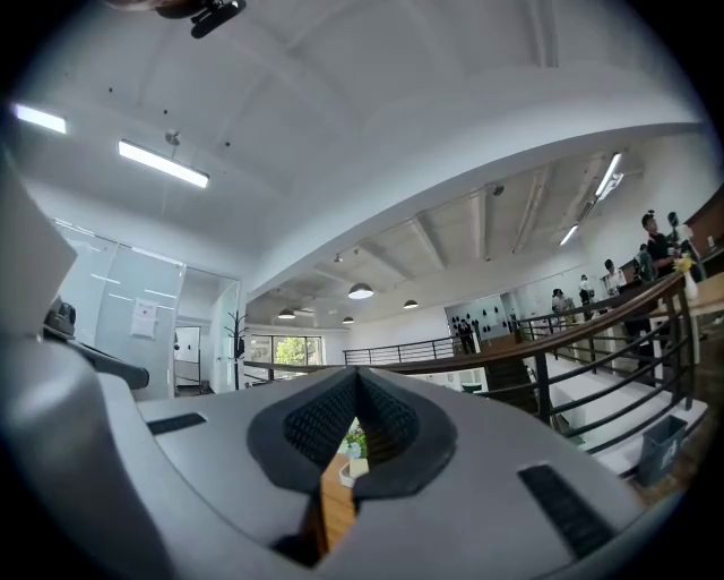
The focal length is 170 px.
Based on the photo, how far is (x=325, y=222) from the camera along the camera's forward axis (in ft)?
6.335

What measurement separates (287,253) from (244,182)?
174.3cm

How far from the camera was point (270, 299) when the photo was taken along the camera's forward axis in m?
6.710

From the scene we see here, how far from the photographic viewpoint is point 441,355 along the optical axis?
256.50 inches

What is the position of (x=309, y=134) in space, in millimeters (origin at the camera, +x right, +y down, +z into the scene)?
(-731, -2232, 1989)

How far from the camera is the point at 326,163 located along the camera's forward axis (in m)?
2.362

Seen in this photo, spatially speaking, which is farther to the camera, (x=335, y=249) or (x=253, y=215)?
(x=253, y=215)

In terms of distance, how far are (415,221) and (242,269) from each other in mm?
4051

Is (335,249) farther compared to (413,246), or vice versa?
(413,246)

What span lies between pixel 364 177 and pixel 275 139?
1.653 metres

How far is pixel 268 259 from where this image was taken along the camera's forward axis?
268.3 cm

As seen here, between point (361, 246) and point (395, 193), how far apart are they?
10.871 feet

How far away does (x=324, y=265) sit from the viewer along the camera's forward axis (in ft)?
18.384

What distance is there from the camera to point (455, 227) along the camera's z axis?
451.9 cm

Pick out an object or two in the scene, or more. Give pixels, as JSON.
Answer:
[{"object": "flower", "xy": [354, 442]}]

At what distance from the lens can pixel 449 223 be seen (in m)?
4.368

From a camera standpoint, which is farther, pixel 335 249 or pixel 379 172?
pixel 335 249

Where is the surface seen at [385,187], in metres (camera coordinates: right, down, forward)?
(0.250, -0.937, 1.497)
